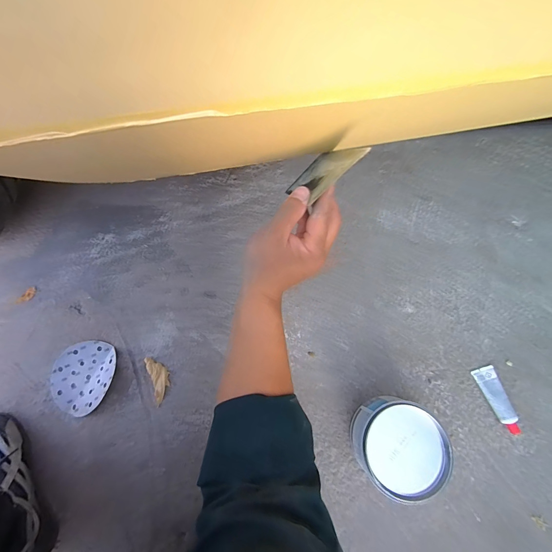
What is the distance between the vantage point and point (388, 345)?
2.026ft

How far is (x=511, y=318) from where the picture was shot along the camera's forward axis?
633 mm

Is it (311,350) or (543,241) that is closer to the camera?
(311,350)

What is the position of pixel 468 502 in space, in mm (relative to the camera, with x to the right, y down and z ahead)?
(360, 422, 543)

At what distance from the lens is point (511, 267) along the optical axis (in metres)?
0.656

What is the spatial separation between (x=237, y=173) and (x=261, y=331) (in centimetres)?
52.7

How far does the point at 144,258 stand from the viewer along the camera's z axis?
666 millimetres

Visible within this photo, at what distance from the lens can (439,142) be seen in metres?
0.749

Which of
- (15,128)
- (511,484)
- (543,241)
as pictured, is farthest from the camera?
(543,241)

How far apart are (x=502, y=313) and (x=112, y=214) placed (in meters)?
0.913

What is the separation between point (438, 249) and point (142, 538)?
2.745ft

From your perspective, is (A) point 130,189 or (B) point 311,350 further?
(A) point 130,189

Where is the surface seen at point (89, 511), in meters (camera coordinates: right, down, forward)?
(-0.351, 0.443, 0.548)

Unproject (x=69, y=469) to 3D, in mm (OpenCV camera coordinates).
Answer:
(-396, 373, 559)

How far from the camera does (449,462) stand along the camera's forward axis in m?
0.488

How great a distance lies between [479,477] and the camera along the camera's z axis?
550mm

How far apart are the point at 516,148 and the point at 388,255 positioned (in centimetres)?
46.3

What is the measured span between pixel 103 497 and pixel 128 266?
45.6 cm

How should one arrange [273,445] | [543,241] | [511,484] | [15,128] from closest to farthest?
[15,128], [273,445], [511,484], [543,241]

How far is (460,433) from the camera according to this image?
574 mm

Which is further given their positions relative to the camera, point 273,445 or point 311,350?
point 311,350

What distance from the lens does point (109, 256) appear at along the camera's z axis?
0.668 m

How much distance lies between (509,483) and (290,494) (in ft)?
1.830
